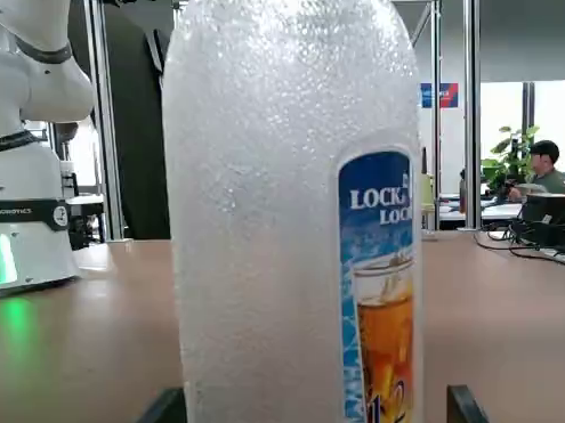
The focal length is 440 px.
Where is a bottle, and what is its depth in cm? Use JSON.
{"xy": [291, 97], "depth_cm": 12.0}
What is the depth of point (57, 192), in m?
0.734
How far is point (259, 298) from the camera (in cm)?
12.7
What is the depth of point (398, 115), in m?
0.131
